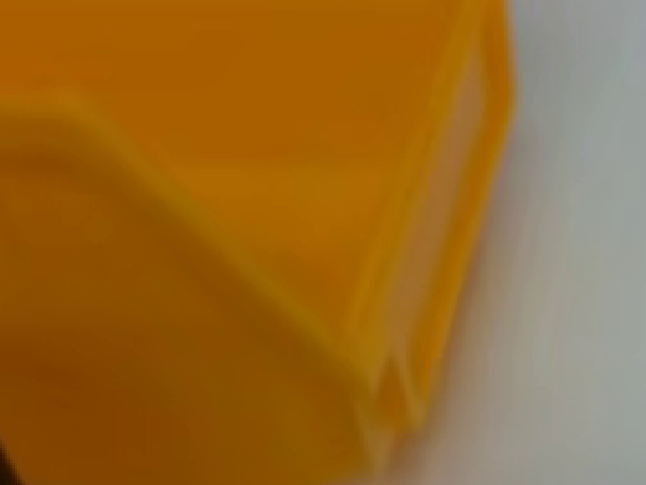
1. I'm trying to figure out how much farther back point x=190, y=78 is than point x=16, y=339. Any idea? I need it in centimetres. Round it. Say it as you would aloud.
ten centimetres
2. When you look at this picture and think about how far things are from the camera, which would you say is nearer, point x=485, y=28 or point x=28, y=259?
point x=28, y=259
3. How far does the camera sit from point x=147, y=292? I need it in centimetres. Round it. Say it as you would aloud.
twenty-six centimetres
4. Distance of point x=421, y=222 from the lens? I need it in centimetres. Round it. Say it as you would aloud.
twenty-nine centimetres
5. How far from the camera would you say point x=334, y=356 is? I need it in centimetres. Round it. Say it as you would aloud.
twenty-six centimetres
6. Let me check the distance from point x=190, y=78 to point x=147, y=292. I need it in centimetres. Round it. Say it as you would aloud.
thirteen centimetres
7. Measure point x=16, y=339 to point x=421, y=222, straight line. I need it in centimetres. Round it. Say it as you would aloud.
eight centimetres
